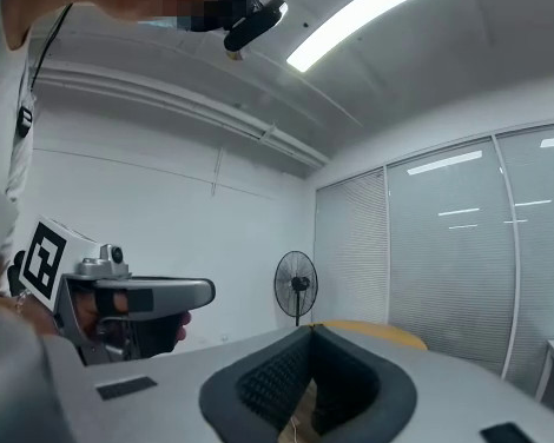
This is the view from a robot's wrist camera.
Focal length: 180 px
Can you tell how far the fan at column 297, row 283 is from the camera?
~7 ft
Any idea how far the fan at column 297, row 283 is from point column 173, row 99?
~8 ft
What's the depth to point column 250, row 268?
~7 ft
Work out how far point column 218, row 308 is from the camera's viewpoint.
~6 ft
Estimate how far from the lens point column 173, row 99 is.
~5 ft
